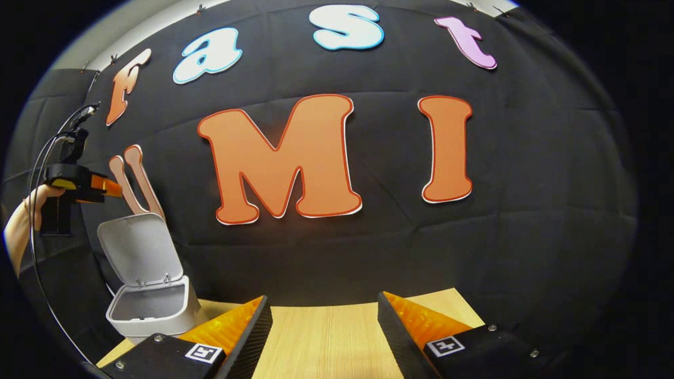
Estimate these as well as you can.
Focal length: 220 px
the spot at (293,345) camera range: 422 mm
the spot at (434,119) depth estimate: 470 mm
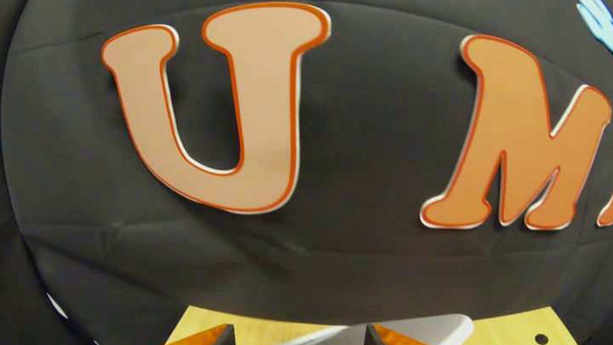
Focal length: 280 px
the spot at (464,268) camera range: 404 mm
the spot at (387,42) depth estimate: 276 mm
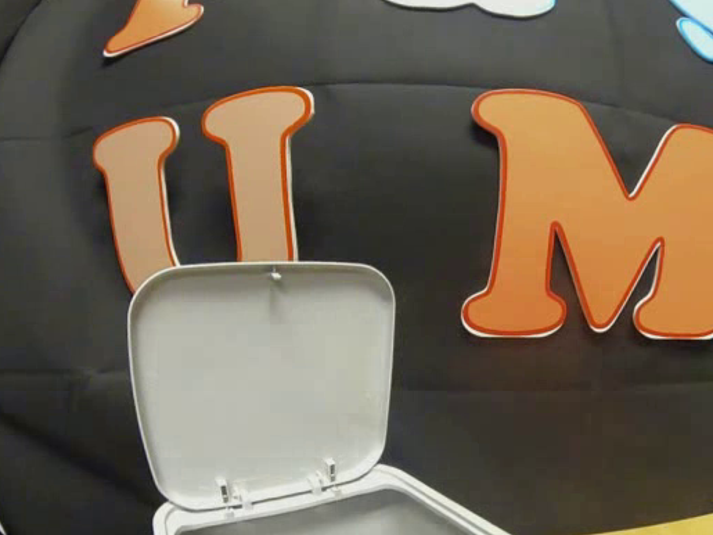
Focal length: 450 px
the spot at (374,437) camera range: 366 mm
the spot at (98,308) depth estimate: 533 mm
